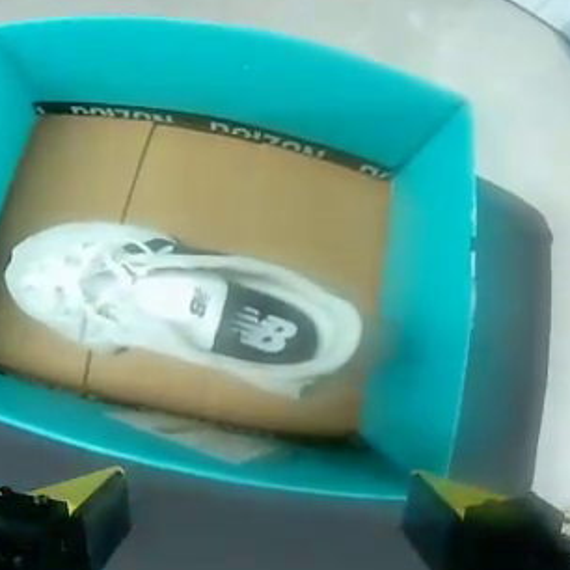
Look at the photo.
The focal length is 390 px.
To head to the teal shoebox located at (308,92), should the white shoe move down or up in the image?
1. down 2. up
2. up
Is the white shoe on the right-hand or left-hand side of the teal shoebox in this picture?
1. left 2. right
1. left
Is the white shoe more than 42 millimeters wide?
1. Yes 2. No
1. Yes
